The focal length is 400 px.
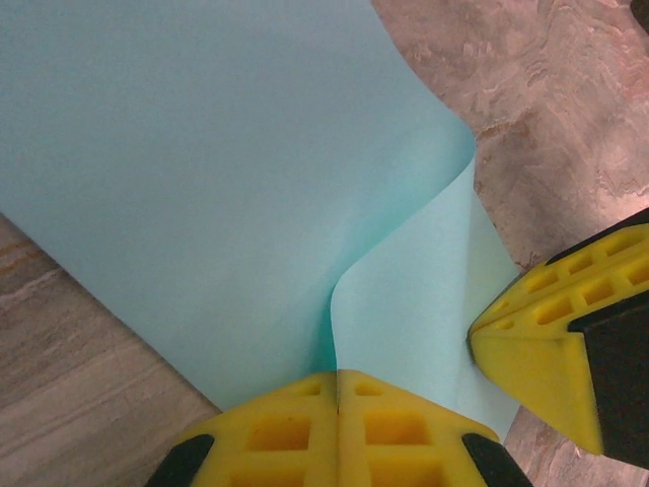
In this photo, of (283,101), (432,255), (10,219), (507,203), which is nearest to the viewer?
(10,219)

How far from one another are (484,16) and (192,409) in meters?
0.148

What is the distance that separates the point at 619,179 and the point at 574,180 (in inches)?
1.80

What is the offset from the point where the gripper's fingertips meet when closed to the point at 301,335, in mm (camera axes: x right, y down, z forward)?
(-8, -13, 3)

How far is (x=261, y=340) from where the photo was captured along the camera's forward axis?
0.090 meters

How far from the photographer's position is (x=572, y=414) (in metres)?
0.100

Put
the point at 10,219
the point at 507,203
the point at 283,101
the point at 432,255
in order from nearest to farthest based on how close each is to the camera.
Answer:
the point at 10,219 → the point at 283,101 → the point at 432,255 → the point at 507,203

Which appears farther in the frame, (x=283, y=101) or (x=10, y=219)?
(x=283, y=101)

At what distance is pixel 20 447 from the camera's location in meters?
0.066

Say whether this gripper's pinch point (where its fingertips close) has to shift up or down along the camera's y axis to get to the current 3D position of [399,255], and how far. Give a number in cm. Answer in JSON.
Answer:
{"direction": "up", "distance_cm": 3.2}

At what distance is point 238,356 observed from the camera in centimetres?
8.7

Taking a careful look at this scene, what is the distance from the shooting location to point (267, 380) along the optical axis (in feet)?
0.296

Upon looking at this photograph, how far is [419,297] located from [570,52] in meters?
0.135

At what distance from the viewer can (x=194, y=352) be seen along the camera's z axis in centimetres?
8.1

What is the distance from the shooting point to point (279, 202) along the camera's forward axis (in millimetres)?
92

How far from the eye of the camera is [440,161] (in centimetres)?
12.2

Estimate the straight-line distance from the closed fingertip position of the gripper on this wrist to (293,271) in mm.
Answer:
30

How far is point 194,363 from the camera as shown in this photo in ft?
0.267

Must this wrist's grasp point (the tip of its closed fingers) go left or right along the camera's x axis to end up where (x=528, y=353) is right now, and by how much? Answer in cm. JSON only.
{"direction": "right", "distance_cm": 5.2}

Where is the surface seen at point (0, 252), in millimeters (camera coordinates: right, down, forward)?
(-54, 1, 64)

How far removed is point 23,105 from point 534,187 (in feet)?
0.511

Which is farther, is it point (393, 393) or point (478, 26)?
point (478, 26)

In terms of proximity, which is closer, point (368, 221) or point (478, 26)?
point (368, 221)

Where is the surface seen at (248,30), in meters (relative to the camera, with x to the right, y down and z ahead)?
(-0.018, -0.047, 0.088)

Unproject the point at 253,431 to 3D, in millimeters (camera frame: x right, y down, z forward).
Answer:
(-13, 32, 68)
